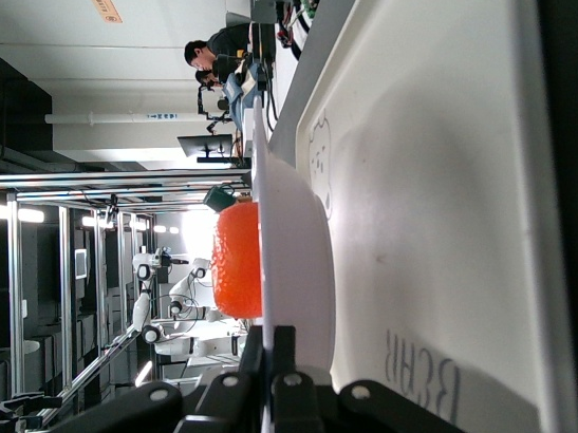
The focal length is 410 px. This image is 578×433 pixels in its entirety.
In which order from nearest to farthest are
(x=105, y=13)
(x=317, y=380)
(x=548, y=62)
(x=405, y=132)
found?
(x=548, y=62) → (x=317, y=380) → (x=405, y=132) → (x=105, y=13)

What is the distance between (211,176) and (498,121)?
1.461 meters

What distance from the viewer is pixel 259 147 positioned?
176 millimetres

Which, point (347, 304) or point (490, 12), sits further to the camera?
point (347, 304)

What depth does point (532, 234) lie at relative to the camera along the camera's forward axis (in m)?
0.107

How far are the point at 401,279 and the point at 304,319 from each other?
0.062 metres

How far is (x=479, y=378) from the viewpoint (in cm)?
13.6

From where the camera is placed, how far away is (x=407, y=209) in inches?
7.35

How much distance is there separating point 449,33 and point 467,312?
0.320ft

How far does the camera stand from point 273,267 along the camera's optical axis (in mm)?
155

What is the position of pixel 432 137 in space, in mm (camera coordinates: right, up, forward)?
(56, 31, 158)

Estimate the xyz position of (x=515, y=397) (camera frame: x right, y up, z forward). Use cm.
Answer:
(6.5, -5.2, 11.8)

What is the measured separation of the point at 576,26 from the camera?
0.096 metres

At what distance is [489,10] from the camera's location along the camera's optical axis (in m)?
0.119

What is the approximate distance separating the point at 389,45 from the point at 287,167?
77mm

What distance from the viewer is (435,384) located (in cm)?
16.7

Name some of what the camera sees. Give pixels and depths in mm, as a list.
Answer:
- orange (238, 260): 189 mm
- tray (435, 187): 158 mm

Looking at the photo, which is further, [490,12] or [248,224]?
[248,224]
